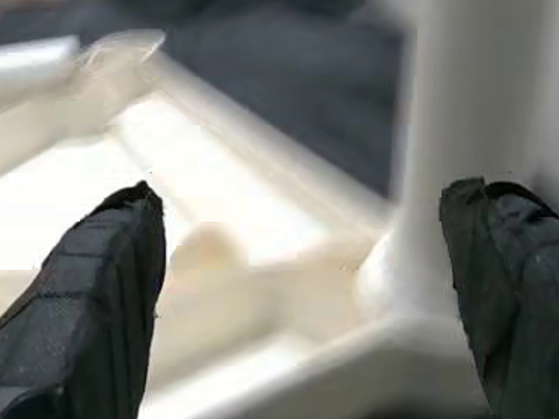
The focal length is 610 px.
| distance from camera to the spot at pixel (47, 175) | 33.1 centimetres |
| distance from camera to the spot at pixel (353, 127) | 36.3 centimetres |
| distance from camera to the spot at pixel (469, 128) | 16.5 centimetres |
| distance from camera to the spot at pixel (193, 168) | 30.2 centimetres |
